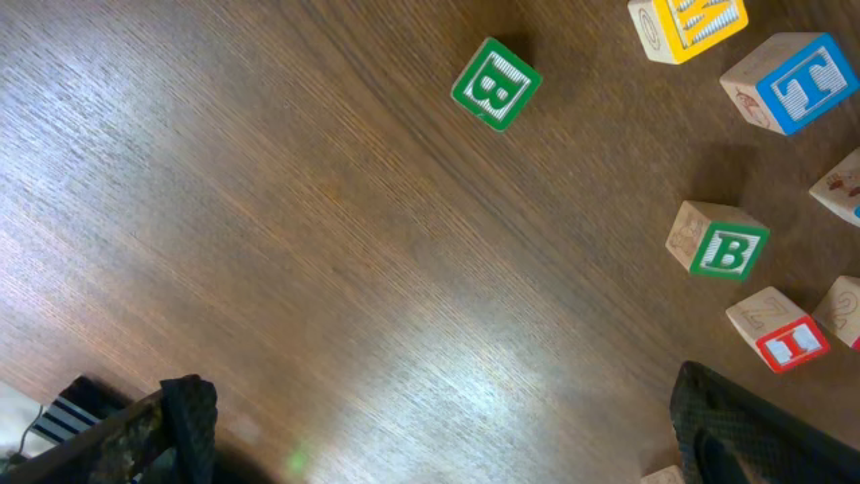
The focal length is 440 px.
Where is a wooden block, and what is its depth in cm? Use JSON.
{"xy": [793, 79], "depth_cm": 18.1}
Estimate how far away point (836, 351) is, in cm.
27.4
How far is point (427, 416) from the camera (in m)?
0.326
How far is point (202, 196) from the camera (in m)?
0.261
